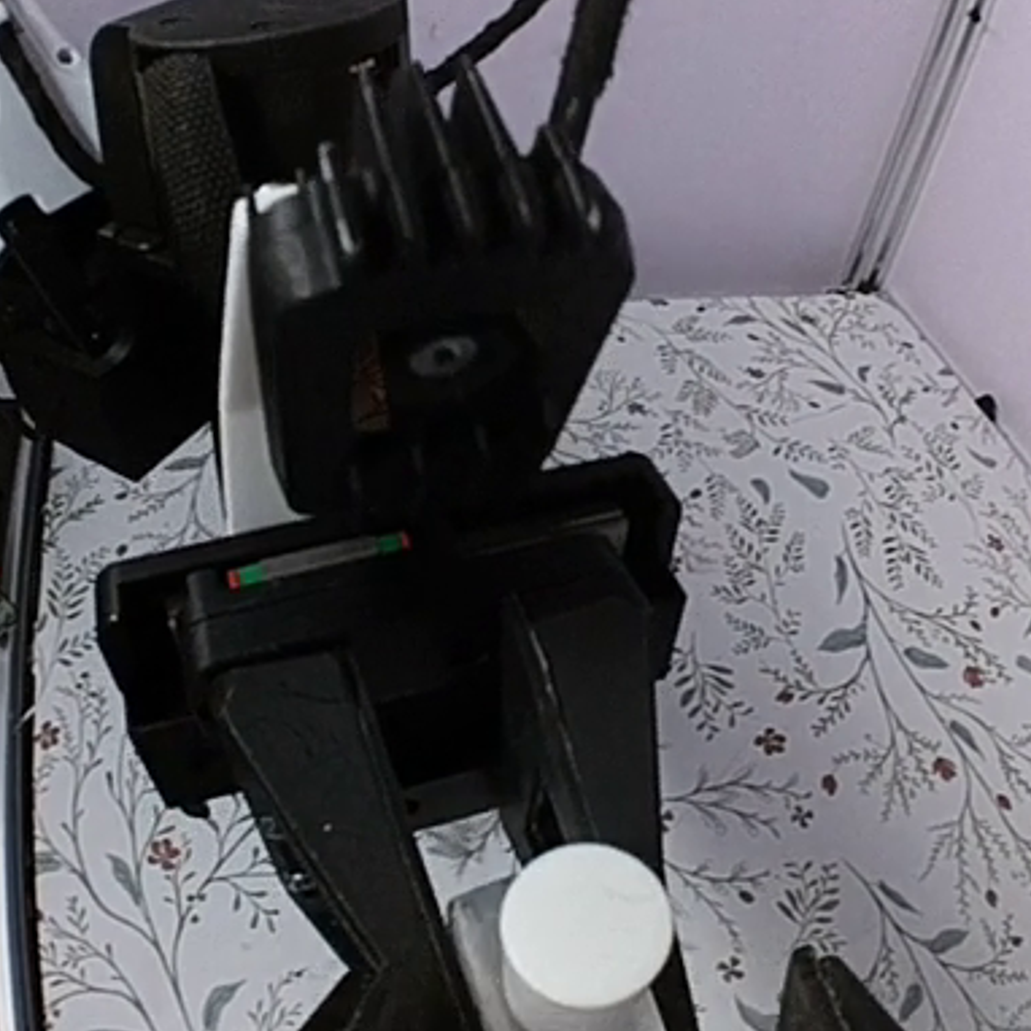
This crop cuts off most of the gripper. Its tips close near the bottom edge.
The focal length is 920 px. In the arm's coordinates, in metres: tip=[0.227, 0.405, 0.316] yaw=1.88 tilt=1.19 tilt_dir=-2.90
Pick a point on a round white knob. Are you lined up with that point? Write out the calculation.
Round white knob: at (584, 924)
Where the gripper would land if lowered straight down: (590, 1004)
Gap right in the image ≈ -0.004 m
Gap up in the image ≈ 0.002 m
Image right, in the arm's axes = (cos(yaw), sin(yaw)) = (cos(1.88), sin(1.88)) = (-0.304, 0.953)
Image up, in the arm's axes = (-sin(yaw), cos(yaw)) = (-0.953, -0.304)
Move = gap right × image right + gap up × image up = -0.004 × (-0.304, 0.953) + 0.002 × (-0.953, -0.304) = (-0.001, -0.004) m
New position = tip + move = (0.227, 0.405) + (-0.001, -0.004) = (0.226, 0.401) m
Length of the move = √((-0.001)² + (-0.004)²) = 0.004 m
Lined up (within 0.02 m)? 0.004 < 0.02, so yes
